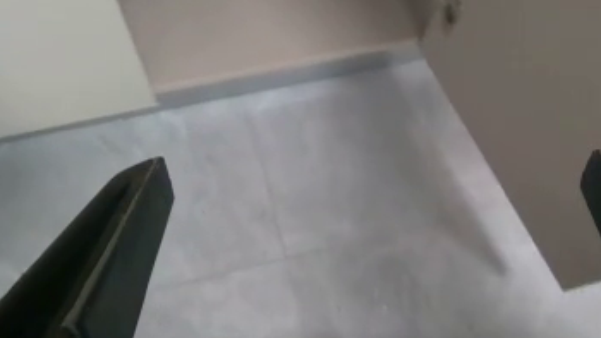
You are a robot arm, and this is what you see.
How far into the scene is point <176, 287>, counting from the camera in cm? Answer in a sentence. I'd estimate 75.9 centimetres.
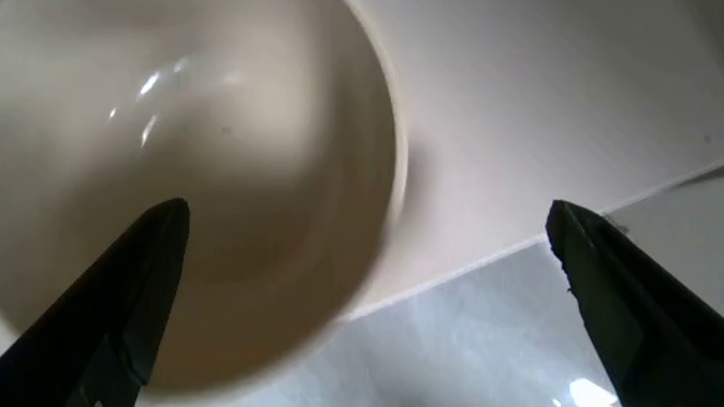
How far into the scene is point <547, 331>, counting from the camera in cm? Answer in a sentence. I'd estimate 58.8 centimetres.
